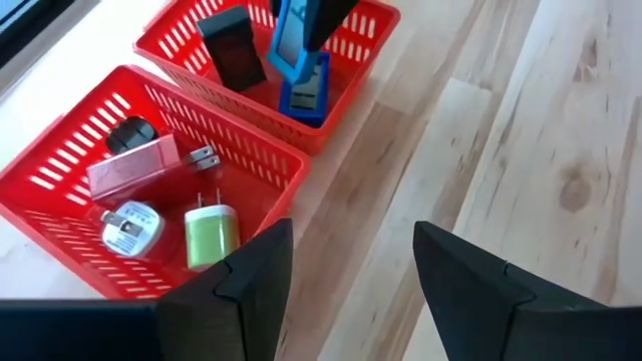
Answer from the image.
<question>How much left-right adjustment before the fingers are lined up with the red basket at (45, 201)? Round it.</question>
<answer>Left 19 centimeters</answer>
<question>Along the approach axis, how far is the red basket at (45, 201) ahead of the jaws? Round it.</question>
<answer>About 9 centimeters</answer>
